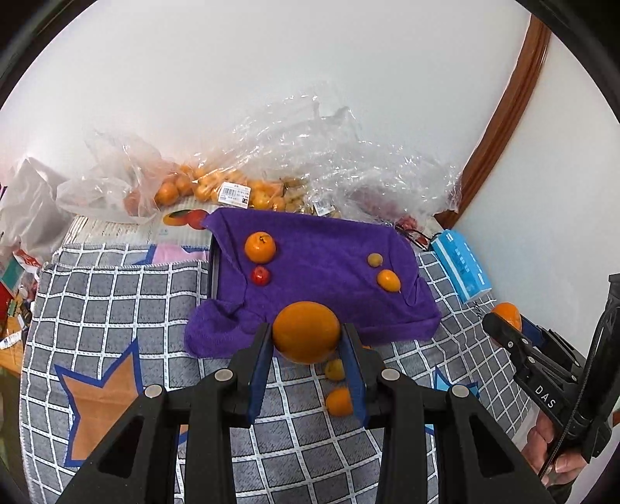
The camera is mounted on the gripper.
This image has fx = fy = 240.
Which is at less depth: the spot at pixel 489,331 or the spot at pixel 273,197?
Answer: the spot at pixel 489,331
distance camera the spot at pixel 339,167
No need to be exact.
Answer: 39 cm
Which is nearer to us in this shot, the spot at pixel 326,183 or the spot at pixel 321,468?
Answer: the spot at pixel 321,468
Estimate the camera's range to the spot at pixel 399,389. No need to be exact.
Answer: 7 cm
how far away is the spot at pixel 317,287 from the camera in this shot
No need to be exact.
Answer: 33 cm
